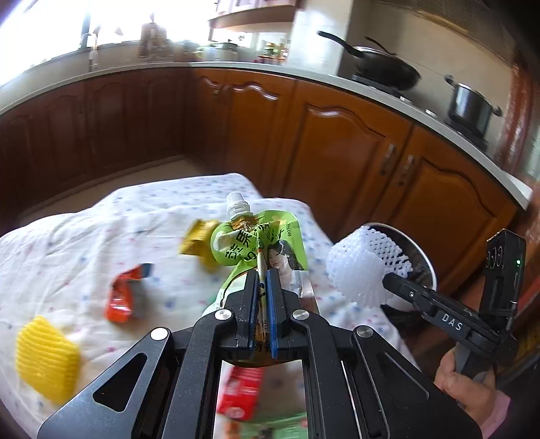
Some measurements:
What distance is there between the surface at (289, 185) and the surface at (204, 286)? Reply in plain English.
The Euclidean distance from the surface at (289, 185) to the surface at (204, 286) measures 27.4 inches.
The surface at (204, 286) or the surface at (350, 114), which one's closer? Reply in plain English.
Depth-wise, of the surface at (350, 114) and the surface at (204, 286), the nearer is the surface at (204, 286).
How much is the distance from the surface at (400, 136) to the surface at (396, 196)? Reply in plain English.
The surface at (400, 136) and the surface at (396, 196) sit about 7.5 inches from each other.
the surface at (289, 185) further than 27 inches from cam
Yes.
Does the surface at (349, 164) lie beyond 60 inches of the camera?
No.
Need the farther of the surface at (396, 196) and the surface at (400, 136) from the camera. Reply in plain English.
Given the surface at (396, 196) and the surface at (400, 136), the farther one from the lens is the surface at (396, 196).
